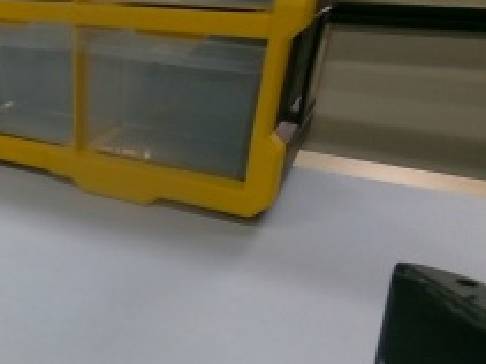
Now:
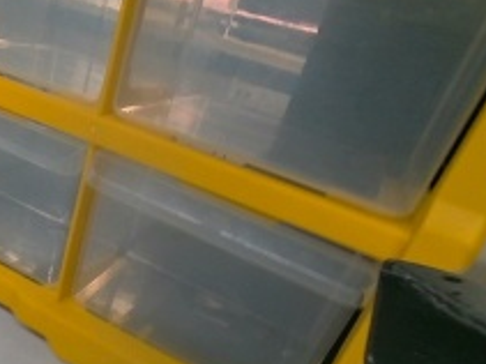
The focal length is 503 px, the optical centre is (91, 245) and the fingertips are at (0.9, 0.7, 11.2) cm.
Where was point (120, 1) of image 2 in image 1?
out of view
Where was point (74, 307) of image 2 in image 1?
[90, 153]
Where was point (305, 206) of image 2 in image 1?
[212, 19]
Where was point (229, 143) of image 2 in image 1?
out of view
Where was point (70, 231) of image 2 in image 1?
[73, 92]
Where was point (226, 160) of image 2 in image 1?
[162, 5]
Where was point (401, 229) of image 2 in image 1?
[267, 13]
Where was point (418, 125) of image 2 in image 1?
out of view
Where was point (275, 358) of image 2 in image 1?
[228, 148]
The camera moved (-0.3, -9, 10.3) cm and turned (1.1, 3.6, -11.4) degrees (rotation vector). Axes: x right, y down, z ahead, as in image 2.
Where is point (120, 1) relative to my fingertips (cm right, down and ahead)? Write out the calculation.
Same point in image 1: out of view, so can't triangulate
Estimated depth ≈ 18.8 cm
Right of the camera = (x - centre x) * depth / focal length = (120 - 91) * 18.8 / 503 = 1.1 cm
Down from the camera = (y - centre y) * depth / focal length = (1 - 245) * 18.8 / 503 = -9.1 cm
From the fingertips = (right, down, depth) - fingertips = (1.1, -9.1, 18.8) - (0.9, 0.7, 11.2) = (0.2, -9.8, 7.6) cm
Would closing now pinch that exact spot? no
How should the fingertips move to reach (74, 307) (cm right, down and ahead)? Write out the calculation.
Same point in image 1: (90, 153)
Lens distortion: small
With the camera's turn undone = (90, 153) rotated by (-1.1, -3.6, 11.4) degrees = (76, 161)
Parallax in y = 161 - 307 = -146 px
Pixels from centre = 161 - 245 = -84 px
Depth = (focal length * move down - pixels from centre * move ahead) / parallax = (503 * (-9) - (-84) * 10.3) / (-146) = (-4527 - (-865.2)) / (-146) = -3661.8 / (-146) = 25.1 cm
Right of the camera = (x - centre x) * depth / focal length = (74 - 91) * 25.1 / 503 = -0.8 cm
Down from the camera = (y - centre y) * depth / focal length = (307 - 245) * 25.1 / 503 = 3.1 cm
From the fingertips = (right, down, depth) - fingertips = (-0.8, 3.1, 25.1) - (0.9, 0.7, 11.2) = (-1.7, 2.4, 13.9) cm
Would closing now pinch that exact spot? no
